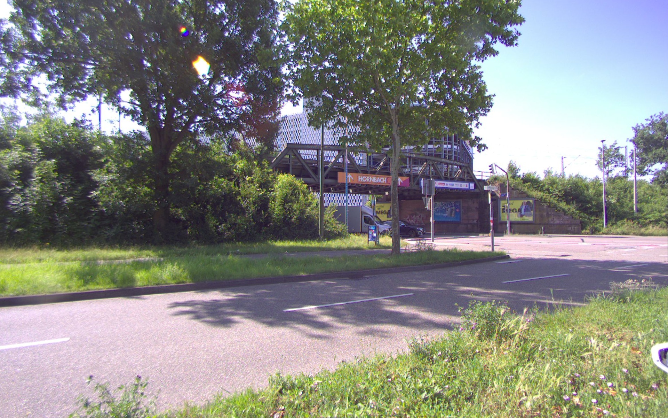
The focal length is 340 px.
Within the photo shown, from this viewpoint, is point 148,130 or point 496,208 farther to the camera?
point 496,208

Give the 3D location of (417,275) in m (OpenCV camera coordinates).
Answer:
(2.34, 1.76, 9.88)

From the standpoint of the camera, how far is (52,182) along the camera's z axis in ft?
58.5

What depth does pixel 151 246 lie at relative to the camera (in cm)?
1718

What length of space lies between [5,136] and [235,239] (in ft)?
50.2

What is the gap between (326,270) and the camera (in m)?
9.94

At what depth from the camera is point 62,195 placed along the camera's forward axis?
18.1 metres

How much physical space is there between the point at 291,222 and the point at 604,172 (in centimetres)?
4901

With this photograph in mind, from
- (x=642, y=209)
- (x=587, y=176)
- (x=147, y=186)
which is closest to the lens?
(x=147, y=186)

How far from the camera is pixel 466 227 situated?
146 ft

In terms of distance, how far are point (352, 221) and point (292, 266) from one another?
20723 millimetres

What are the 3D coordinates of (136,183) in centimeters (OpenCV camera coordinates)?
(-1048, -142, 1792)

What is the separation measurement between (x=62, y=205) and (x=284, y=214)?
11.7 meters

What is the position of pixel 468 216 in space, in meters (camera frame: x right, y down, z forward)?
(17.11, 0.67, 44.32)

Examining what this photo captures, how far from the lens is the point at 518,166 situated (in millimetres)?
44980

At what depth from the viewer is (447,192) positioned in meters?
46.8

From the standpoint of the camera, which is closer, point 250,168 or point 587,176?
point 250,168

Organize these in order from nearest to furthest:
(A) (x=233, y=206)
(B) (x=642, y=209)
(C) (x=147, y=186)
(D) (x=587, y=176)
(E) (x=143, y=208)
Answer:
(C) (x=147, y=186) < (E) (x=143, y=208) < (A) (x=233, y=206) < (B) (x=642, y=209) < (D) (x=587, y=176)

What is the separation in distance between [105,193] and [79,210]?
2256mm

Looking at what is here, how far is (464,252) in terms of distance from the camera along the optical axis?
14055 millimetres

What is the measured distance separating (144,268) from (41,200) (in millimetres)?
12672

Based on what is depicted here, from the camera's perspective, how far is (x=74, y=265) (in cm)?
920

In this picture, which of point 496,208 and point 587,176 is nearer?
point 496,208
